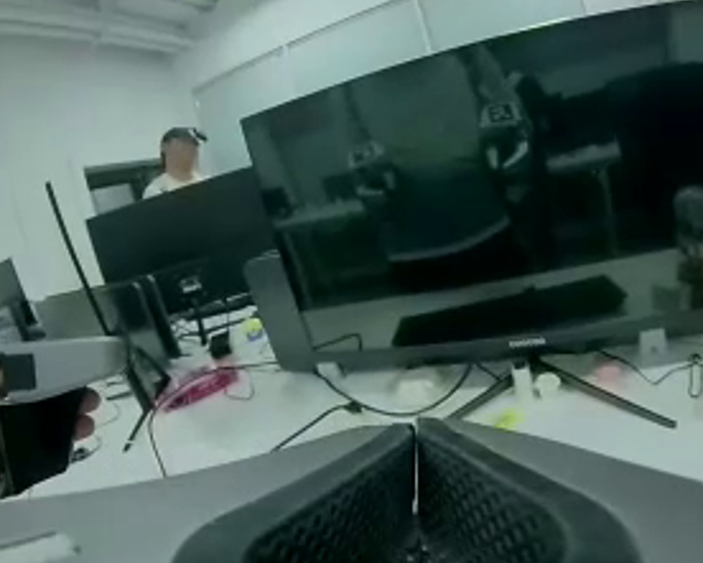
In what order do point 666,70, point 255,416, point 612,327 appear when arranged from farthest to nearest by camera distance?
point 255,416 → point 612,327 → point 666,70

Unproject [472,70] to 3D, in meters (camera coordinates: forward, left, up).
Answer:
(0.359, -0.126, 0.227)

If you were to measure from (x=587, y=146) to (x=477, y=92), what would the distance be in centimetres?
13.3

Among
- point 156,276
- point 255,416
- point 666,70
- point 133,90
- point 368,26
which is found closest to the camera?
point 666,70

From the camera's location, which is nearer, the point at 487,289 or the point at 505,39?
the point at 505,39

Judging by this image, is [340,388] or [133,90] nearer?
[340,388]

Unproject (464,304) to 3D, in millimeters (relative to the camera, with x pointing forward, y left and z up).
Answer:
(466, -140, -31)

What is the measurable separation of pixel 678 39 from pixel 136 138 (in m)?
3.943

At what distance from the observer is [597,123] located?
1.072 ft

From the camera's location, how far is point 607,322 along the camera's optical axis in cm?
40.3

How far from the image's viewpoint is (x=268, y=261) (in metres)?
0.718

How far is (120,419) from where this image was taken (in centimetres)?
81.0

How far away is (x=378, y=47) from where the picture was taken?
264.0cm

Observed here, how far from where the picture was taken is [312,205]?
1.629ft

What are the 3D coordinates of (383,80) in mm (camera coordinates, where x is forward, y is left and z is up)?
(402, -32, 230)

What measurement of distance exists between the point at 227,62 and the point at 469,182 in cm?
366.4

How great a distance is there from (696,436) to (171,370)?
1.046 metres

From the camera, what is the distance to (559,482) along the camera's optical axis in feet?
0.226

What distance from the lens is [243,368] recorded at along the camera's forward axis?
34.73 inches

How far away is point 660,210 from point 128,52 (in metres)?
4.290

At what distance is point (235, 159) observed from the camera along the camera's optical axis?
11.679ft

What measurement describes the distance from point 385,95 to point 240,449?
0.566m

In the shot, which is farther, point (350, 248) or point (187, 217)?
point (187, 217)
